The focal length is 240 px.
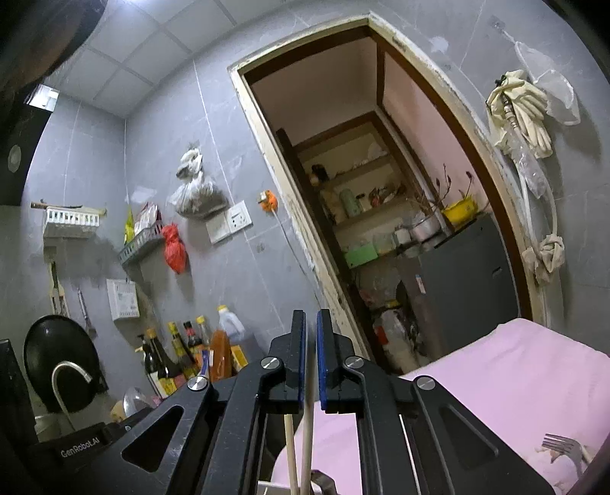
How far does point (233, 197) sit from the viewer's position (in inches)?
30.20

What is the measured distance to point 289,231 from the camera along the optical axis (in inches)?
28.67

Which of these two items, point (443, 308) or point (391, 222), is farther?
point (391, 222)

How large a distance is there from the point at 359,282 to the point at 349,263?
8.14 inches

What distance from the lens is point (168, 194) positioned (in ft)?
2.762

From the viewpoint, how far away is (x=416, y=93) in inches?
40.44

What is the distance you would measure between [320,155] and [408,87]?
3.735ft

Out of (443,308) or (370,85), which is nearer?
(443,308)

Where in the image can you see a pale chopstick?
(310, 380)

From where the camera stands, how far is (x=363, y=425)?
54 mm

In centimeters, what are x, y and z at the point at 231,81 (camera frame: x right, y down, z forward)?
(-33.0, -77.5, 78.0)

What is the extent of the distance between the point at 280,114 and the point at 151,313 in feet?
5.784

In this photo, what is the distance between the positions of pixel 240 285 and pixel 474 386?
2.332 feet

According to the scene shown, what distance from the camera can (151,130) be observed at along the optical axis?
0.891 m

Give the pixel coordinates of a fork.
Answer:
(564, 449)

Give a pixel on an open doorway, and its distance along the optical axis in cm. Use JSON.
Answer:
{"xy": [381, 228], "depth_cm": 196.3}

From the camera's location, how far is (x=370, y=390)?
62mm

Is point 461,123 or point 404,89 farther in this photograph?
point 404,89

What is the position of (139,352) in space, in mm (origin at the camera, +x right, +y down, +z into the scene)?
(-668, 380, 703)

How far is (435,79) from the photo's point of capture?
59.2cm
